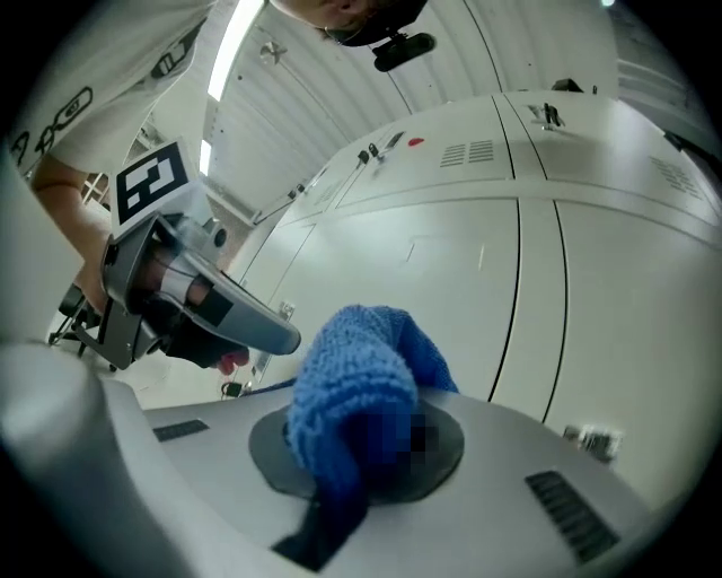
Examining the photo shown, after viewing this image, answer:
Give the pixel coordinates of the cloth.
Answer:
(355, 362)

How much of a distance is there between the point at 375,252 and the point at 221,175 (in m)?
4.823

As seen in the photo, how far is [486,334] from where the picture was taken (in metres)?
0.084

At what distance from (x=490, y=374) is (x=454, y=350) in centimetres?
2.5

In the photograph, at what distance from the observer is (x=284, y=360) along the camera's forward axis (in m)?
0.172

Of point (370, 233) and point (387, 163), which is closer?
point (370, 233)

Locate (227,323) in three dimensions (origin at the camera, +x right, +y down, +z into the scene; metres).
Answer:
(-0.086, 0.022, 0.090)

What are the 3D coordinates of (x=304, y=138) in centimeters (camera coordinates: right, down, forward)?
(-72.1, -183.7, 161.9)

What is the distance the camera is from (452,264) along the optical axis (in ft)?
0.381

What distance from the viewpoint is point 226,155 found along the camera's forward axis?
2.119 metres

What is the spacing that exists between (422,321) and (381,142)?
0.461 metres

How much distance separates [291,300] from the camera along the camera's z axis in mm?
219

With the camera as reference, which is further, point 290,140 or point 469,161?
point 290,140

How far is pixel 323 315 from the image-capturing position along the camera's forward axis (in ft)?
0.558

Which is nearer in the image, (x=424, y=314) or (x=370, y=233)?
(x=424, y=314)

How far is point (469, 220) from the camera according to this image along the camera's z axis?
12.3 centimetres

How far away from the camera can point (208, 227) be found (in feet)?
0.362

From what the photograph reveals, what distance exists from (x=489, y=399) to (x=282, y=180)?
3495 millimetres
